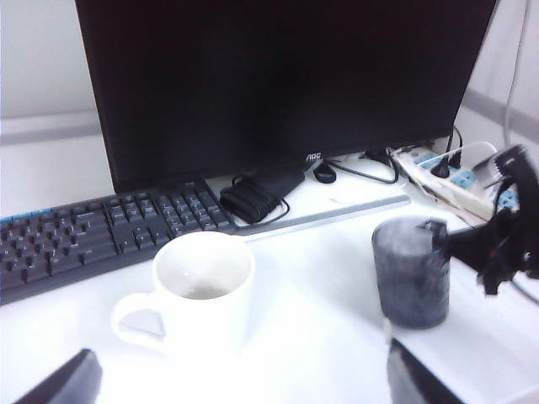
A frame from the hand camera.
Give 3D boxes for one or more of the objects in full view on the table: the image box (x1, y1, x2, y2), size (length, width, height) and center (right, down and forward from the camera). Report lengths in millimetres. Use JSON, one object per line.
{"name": "white mug", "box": [111, 231, 255, 364], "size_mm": [109, 80, 122], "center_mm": [-73, 100, 360]}

